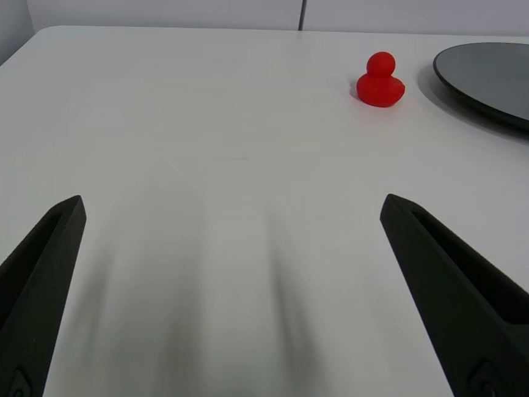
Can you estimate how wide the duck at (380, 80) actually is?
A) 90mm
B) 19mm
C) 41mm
C)
